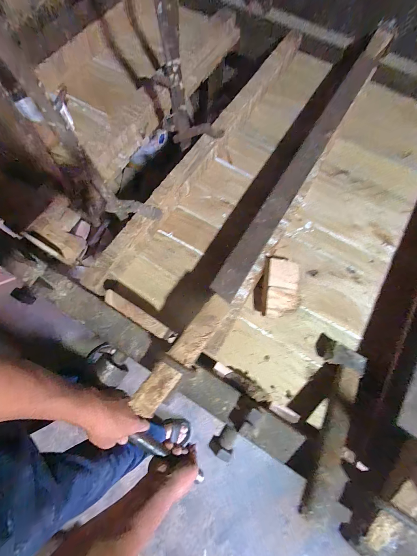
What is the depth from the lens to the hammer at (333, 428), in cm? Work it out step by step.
Opposite edges: (341, 343), (323, 521)
Actual span across the view ~ 30.2 cm
Span in pixels = sqrt((341 - 323)**2 + (521 - 343)**2) = 179 px
Focal length ~ 240 px
Depth = focal length * actual span / span in pixels = 240 * 30.2 / 179 = 40.5 cm
